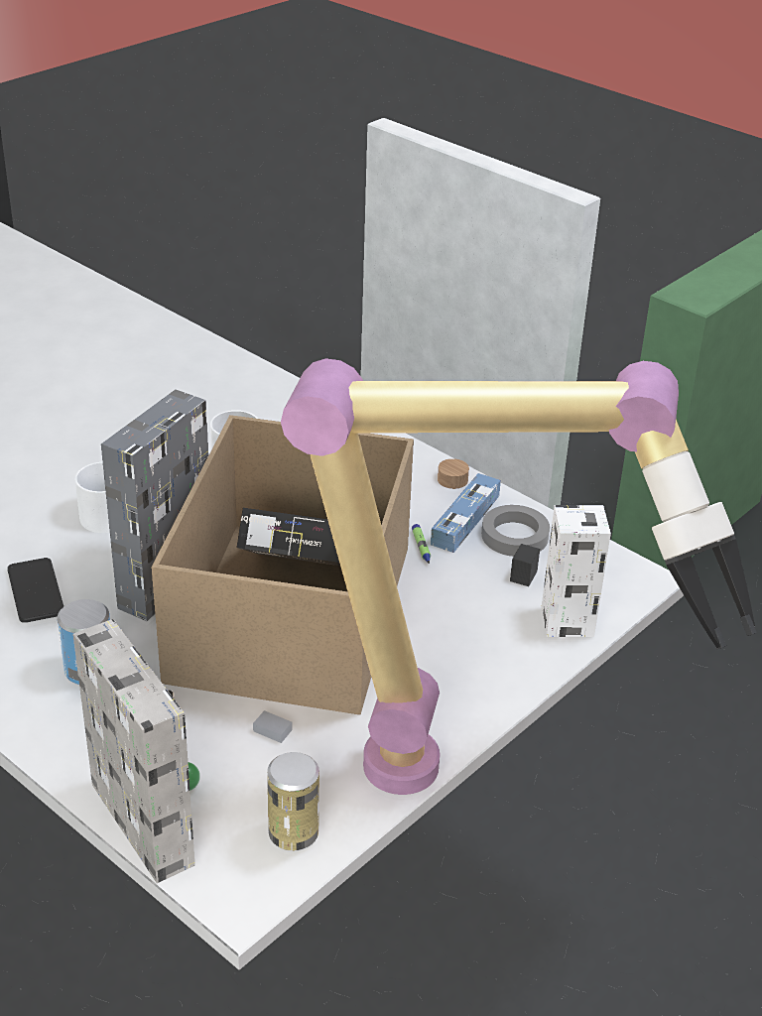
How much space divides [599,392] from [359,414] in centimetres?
29.7

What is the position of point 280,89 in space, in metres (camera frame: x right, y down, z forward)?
(-0.466, -1.937, 6.612)

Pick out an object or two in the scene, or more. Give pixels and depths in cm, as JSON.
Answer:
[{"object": "marker", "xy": [421, 543], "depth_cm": 237.1}, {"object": "cylinder", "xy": [452, 473], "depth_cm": 251.4}]

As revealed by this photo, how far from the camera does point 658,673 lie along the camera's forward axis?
348.8 centimetres

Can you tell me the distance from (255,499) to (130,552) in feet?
0.962

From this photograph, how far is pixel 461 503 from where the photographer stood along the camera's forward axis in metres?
2.428

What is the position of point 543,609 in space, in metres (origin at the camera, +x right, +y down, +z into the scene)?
(0.255, 0.160, 2.247)

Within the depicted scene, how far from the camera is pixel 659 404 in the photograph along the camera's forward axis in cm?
169.8

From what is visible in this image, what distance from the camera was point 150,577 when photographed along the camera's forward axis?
217.8cm

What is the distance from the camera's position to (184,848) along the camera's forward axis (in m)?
1.802

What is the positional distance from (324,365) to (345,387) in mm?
43

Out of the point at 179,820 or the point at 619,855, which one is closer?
the point at 179,820

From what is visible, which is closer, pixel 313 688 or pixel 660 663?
pixel 313 688

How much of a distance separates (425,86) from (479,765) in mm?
5235

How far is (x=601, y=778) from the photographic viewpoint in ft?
10.505

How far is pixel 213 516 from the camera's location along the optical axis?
7.368ft

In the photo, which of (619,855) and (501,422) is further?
(619,855)

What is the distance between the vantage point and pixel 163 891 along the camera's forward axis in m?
1.800
